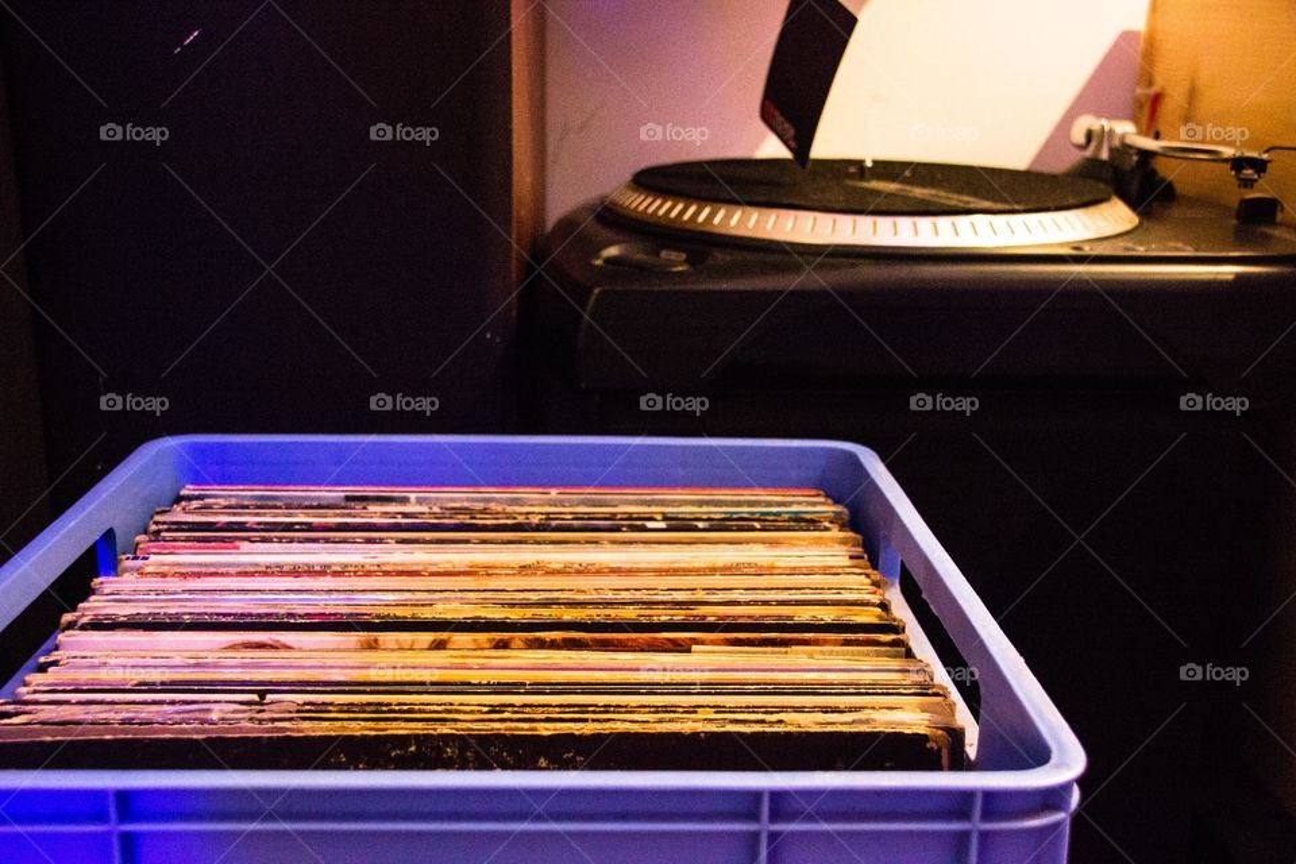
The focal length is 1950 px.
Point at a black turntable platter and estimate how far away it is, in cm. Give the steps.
Location: (872, 204)
Edges: (613, 196), (1136, 216)
Size in pixels = sqrt((1136 - 613)^2 + (216 - 196)^2) = 523 px
Real size ≈ 32.8 cm
Depth = focal length * real size / size in pixels = 1950 * 32.8 / 523 = 122.3 cm
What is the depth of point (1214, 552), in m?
1.192
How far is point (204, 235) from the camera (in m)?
1.142
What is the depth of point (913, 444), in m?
1.175
